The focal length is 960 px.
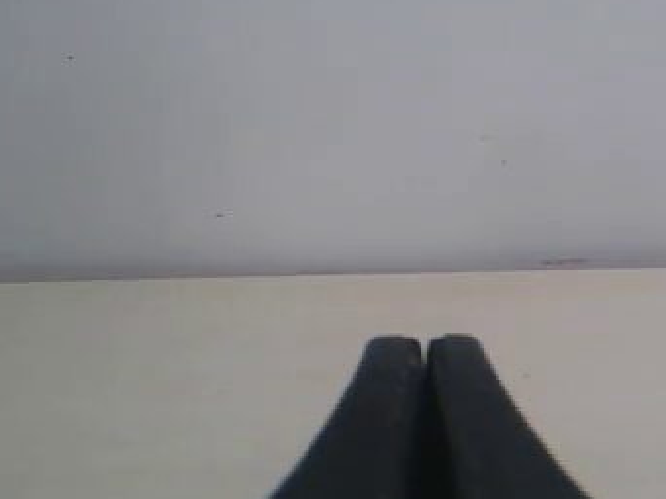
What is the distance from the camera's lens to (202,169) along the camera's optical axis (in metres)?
0.70

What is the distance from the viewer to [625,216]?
70.9 centimetres

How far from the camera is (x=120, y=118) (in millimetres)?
686

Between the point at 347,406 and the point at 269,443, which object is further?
the point at 269,443

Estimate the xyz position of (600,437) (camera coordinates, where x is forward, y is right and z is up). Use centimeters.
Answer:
(52.8, 14.5, -10.1)

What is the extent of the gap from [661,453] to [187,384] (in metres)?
0.27

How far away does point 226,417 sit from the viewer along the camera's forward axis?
0.56 m

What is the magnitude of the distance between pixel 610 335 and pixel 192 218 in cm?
30.8

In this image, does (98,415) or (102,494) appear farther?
(98,415)

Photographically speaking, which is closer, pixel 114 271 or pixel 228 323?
pixel 228 323

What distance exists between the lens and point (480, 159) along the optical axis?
2.269 ft

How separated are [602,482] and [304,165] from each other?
31.3 cm

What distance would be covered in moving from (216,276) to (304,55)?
7.24 inches

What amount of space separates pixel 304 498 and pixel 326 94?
0.60 metres

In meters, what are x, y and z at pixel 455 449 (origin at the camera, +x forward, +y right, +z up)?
(0.092, 0.011, -0.018)

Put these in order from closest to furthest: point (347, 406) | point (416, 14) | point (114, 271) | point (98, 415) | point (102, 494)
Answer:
1. point (347, 406)
2. point (102, 494)
3. point (98, 415)
4. point (416, 14)
5. point (114, 271)

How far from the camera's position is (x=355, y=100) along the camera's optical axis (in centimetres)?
67.4

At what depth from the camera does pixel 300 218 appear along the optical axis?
0.72 meters

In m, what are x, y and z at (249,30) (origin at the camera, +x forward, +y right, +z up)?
(0.652, -0.057, 0.149)

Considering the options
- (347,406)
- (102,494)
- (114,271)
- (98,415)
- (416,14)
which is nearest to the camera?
(347,406)

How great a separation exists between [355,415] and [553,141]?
2.010 ft

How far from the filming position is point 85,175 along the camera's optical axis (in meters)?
0.71

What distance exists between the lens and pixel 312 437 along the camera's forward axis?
1.778 feet
